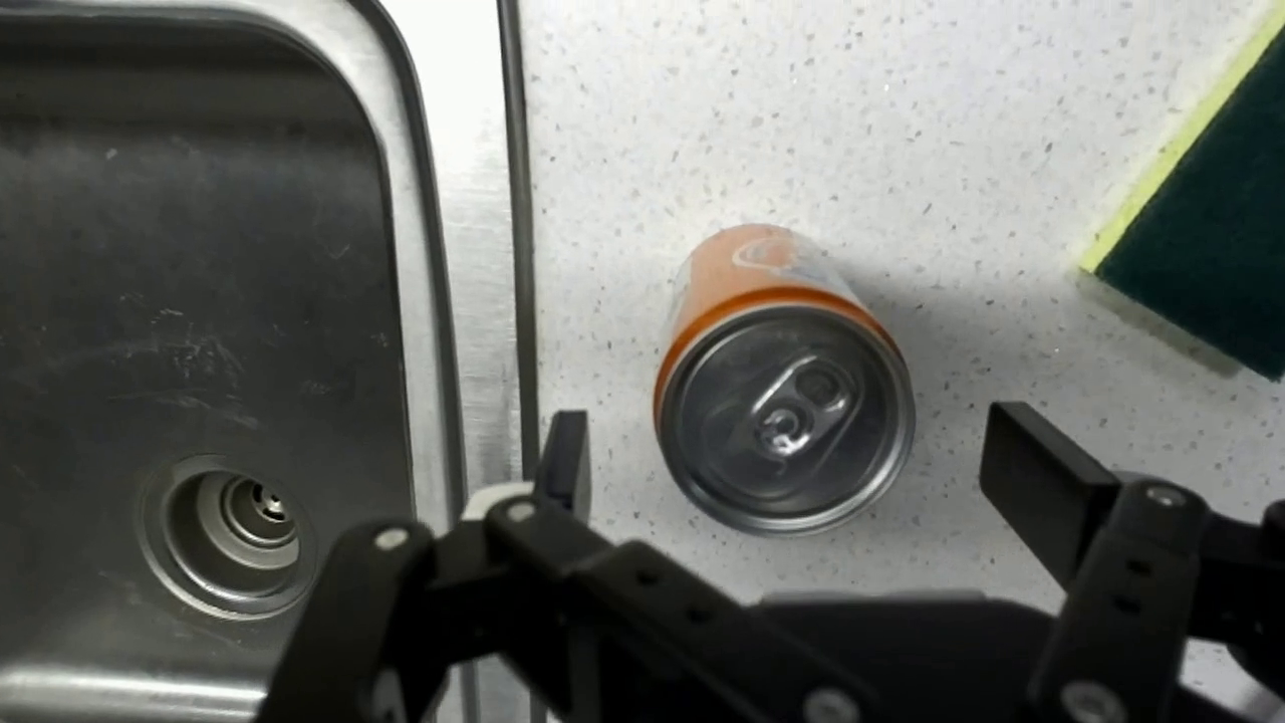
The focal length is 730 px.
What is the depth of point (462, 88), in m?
0.237
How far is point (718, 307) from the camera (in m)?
0.157
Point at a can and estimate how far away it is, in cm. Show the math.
Location: (783, 403)
Opposite edges: (663, 360), (912, 407)
Apparent size = √((912 - 663)² + (407 - 360)²) = 253 px
Real size ≈ 5.4 cm
Depth = focal length × real size / apparent size = 730 × 5.4 / 253 = 15.6 cm
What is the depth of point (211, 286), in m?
0.406
